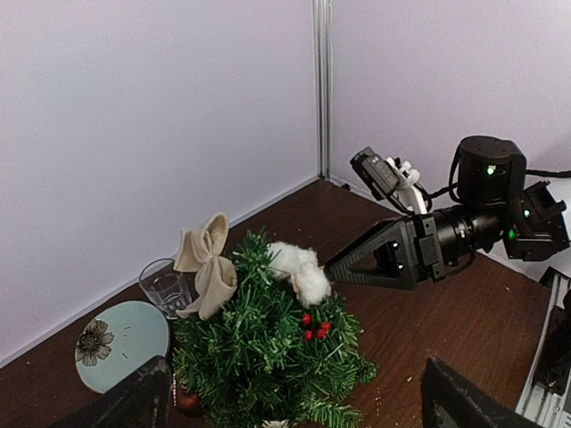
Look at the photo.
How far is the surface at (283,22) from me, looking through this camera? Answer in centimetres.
61.3 cm.

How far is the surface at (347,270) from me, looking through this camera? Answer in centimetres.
27.6 cm.

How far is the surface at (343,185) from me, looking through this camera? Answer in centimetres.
88.8 cm.

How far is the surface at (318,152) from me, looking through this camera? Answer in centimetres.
89.5 cm.

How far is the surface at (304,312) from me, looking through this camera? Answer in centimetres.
24.5 cm.

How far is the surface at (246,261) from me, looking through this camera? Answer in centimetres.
22.7 cm.

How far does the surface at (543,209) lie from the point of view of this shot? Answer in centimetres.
24.2 cm.

